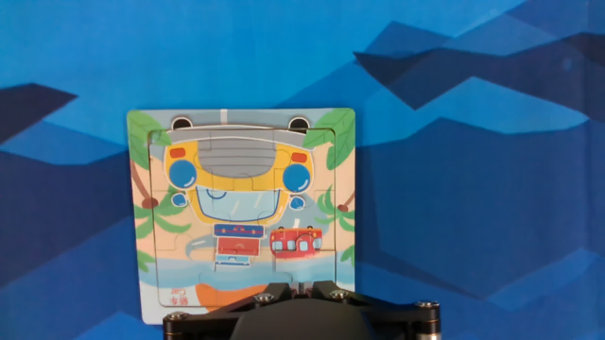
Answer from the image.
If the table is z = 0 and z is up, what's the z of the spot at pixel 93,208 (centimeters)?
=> 0.0
